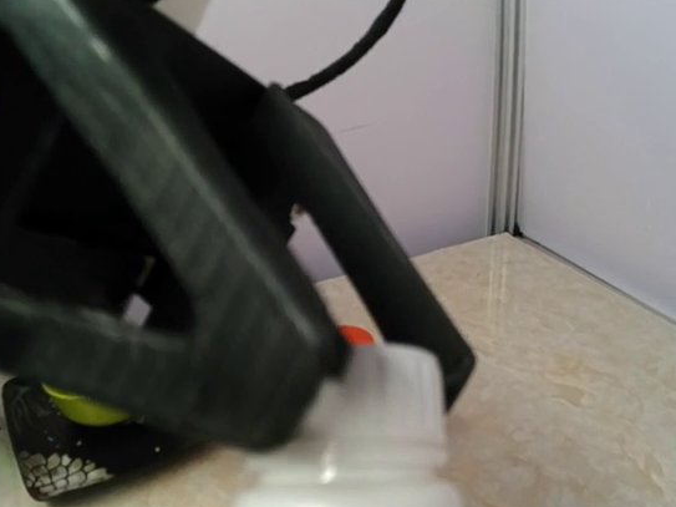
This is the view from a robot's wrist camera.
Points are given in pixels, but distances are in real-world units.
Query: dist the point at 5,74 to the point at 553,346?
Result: About 64.1 centimeters
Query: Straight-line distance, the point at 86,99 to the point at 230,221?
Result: About 2.4 centimeters
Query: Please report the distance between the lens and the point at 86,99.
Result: About 7.2 centimeters
